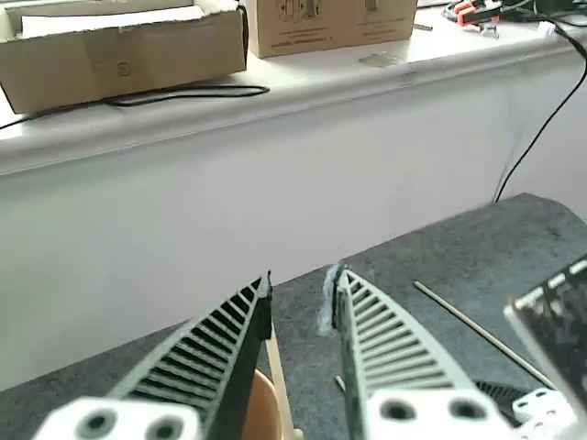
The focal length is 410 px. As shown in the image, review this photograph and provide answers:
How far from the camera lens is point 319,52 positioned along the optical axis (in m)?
0.446

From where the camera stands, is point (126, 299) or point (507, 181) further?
point (507, 181)

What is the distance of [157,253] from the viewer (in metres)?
0.430

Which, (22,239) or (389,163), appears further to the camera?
(389,163)

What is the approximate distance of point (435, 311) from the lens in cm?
50.0

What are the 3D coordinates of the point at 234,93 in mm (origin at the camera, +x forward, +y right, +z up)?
(351, -50, 108)

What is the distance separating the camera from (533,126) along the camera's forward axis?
0.619 m

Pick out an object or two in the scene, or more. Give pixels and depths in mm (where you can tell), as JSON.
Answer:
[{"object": "white ledge", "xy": [367, 79], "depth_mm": 414}, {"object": "black cable", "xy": [183, 93]}, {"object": "open cardboard box", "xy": [118, 50], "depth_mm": 308}]

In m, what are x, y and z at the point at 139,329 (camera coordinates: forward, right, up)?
(0.472, -0.174, -0.124)

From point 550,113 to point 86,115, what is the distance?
62.6 cm

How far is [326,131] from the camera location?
44.4 centimetres

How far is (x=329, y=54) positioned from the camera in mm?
443

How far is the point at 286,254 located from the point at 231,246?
0.080 m

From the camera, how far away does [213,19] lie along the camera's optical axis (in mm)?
323

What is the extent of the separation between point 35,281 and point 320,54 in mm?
360

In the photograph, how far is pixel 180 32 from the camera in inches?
12.53

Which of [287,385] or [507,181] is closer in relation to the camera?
[287,385]

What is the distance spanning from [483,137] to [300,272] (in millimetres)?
316
